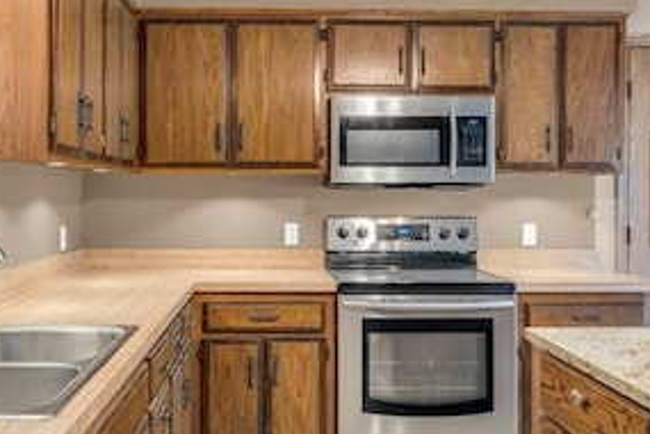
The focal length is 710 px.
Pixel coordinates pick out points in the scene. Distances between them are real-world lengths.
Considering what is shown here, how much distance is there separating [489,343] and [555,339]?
1.29 metres

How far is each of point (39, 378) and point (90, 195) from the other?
220 centimetres

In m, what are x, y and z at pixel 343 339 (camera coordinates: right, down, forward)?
(0.07, 0.54, 3.18)

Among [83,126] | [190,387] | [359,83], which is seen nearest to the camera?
[83,126]

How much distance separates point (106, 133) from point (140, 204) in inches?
40.1

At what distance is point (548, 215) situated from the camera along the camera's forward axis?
12.9 ft

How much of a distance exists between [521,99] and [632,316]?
45.6 inches

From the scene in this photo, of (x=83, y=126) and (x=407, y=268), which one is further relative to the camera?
(x=407, y=268)

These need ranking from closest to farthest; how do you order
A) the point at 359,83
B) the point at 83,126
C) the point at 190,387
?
the point at 83,126 < the point at 190,387 < the point at 359,83

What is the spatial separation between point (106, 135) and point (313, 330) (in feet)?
4.06

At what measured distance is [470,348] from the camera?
321cm

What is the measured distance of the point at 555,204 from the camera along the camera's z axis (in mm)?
3943

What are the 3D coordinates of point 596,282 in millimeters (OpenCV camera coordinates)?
(1240, 299, 3386)

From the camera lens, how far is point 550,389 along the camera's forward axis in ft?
6.55

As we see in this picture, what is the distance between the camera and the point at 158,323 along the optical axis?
2.15 m

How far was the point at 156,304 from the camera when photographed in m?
2.47

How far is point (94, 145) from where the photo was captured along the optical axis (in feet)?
8.59

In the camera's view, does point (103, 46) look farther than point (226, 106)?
No

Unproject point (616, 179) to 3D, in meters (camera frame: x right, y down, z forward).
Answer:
(1.60, -0.21, 4.06)

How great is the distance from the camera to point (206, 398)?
316 centimetres

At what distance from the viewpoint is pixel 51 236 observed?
3168 mm

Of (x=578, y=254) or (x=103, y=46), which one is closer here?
(x=103, y=46)

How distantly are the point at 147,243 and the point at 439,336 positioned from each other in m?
1.62
